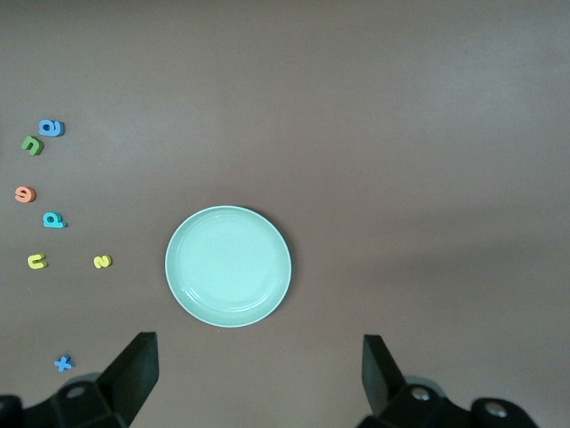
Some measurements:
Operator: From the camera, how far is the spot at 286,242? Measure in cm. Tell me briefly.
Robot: Relative to the camera, the spot at 286,242 sits at a depth of 56.4 cm.
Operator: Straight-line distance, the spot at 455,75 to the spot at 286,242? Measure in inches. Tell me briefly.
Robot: The spot at 455,75 and the spot at 286,242 are 14.2 in apart.
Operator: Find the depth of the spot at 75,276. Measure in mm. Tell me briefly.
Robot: The spot at 75,276 appears at a camera distance of 583 mm.
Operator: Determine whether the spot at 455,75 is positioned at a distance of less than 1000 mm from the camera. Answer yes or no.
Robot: Yes
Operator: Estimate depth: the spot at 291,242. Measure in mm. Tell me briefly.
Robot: The spot at 291,242 appears at a camera distance of 564 mm.
